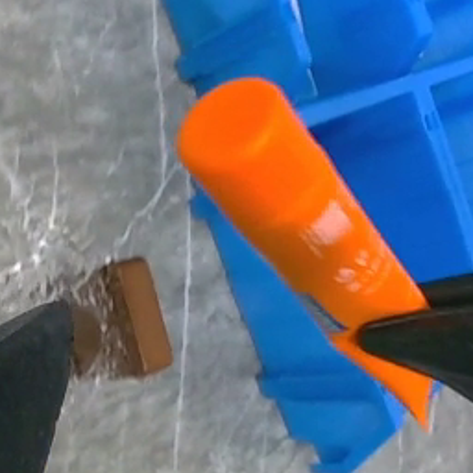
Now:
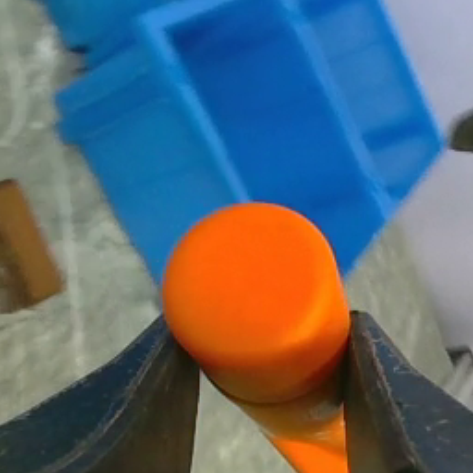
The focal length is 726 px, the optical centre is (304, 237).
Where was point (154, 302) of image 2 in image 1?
[256, 379]
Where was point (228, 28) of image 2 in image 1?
[364, 125]
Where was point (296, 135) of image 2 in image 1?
[417, 235]
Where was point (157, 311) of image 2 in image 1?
[258, 388]
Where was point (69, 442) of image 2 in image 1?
on the gripper
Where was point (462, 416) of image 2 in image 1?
on the gripper
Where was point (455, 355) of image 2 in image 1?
out of view
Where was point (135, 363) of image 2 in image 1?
on the gripper
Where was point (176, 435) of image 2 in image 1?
on the gripper
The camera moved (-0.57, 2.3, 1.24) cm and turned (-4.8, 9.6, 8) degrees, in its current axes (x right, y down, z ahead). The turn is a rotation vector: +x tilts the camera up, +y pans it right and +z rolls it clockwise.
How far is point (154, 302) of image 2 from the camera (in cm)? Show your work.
In image 1: (256, 379)
Lens distortion: small
With the camera's turn undone = (256, 379) rotated by (4.8, -9.6, -8) degrees = (150, 333)
Disparity in y = 333 − 302 = 31 px
Pixels from centre = 333 − 237 = 96 px
Depth = (focal length × move down − pixels from centre × move ahead) ÷ disparity = (726 × 2.3 − 96 × 1.24) ÷ 31 = (1669.8 − 119.04) ÷ 31 = 1550.76 ÷ 31 = 50.0 cm
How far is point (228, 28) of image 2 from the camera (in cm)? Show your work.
In image 1: (364, 125)
Lens distortion: small
With the camera's turn undone = (364, 125) rotated by (4.8, -9.6, -8) degrees = (222, 63)
Disparity in y = 63 − 28 = 35 px
Pixels from centre = 63 − 237 = -174 px
Depth = (focal length × move down − pixels from centre × move ahead) ÷ disparity = (726 × 2.3 − (-174) × 1.24) ÷ 35 = (1669.8 − (-215.76)) ÷ 35 = 1885.56 ÷ 35 = 53.9 cm
